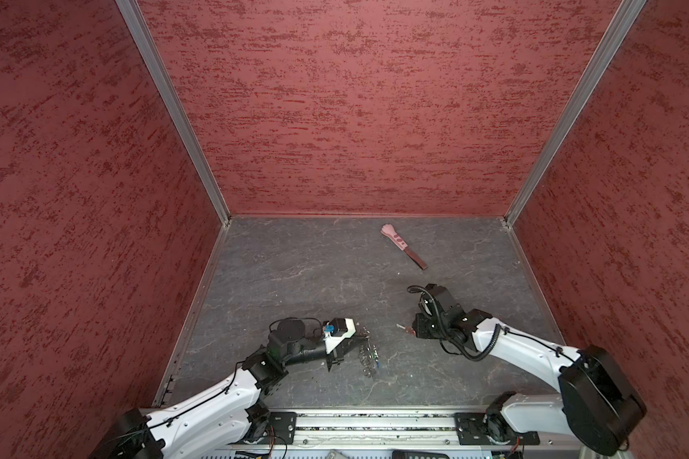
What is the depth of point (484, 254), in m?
1.129
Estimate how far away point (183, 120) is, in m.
0.932
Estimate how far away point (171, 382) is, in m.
0.842
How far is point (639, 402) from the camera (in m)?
0.439
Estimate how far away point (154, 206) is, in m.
0.834
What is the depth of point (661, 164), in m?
0.663
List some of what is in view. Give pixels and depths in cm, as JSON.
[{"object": "pink handled knife", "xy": [387, 230], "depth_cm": 115.3}, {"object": "aluminium front rail", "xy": [316, 429], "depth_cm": 76.4}]
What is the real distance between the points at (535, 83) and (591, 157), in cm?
26.8
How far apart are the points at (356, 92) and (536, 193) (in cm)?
75.8
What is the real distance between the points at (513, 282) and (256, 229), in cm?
98.5
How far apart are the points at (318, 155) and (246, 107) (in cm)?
26.3
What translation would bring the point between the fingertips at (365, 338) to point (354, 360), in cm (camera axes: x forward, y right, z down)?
14.4, -2.8, 10.9
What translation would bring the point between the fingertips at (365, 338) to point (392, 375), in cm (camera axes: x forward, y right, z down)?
11.8, 8.0, 13.9
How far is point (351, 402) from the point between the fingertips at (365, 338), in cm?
21.2
